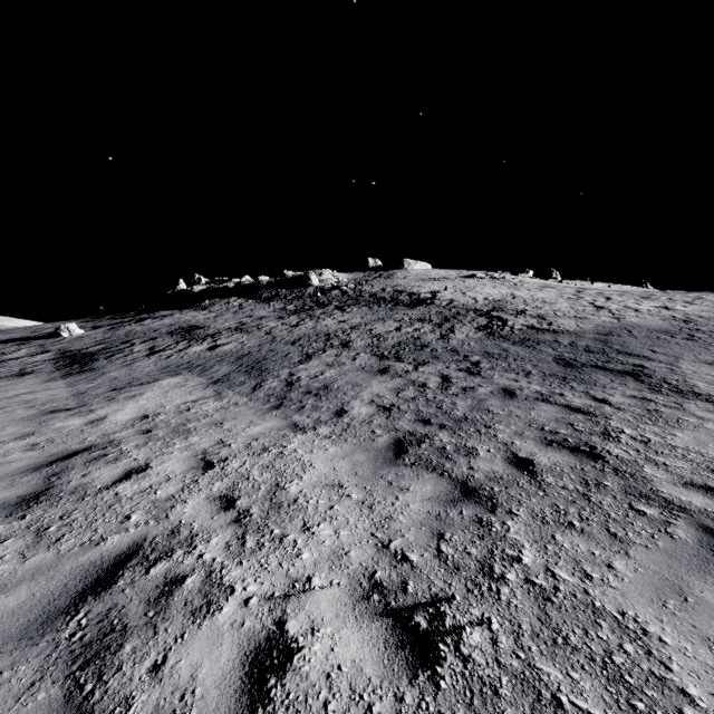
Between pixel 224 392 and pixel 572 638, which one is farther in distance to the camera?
pixel 224 392

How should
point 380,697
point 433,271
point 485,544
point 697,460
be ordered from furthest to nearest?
1. point 433,271
2. point 697,460
3. point 485,544
4. point 380,697

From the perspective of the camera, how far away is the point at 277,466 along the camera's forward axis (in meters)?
5.54

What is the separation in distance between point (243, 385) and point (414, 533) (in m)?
8.96

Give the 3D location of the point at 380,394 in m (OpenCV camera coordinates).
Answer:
(0.63, 0.99, 9.42)

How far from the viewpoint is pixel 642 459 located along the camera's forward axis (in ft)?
16.6

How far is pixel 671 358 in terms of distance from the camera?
1134 cm

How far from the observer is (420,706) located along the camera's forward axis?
217 cm

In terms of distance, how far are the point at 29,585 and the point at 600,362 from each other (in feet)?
44.2

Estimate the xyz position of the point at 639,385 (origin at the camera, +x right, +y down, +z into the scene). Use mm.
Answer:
(7173, 722, 9055)

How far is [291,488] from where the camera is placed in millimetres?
4871

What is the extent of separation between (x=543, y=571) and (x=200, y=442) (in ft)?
19.1

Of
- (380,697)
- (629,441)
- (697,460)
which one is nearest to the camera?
(380,697)

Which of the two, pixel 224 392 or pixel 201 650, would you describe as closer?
pixel 201 650

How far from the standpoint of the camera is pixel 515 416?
7121 mm

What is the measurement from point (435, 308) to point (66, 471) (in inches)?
873

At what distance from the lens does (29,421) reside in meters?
8.67

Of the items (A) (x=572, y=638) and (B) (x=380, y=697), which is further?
(A) (x=572, y=638)

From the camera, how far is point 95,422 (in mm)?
8359

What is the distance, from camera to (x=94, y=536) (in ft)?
12.8

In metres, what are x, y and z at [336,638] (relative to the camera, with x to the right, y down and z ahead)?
(-0.15, 2.07, 2.63)

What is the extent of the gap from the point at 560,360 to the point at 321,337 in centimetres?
1065

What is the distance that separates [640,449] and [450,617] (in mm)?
4480
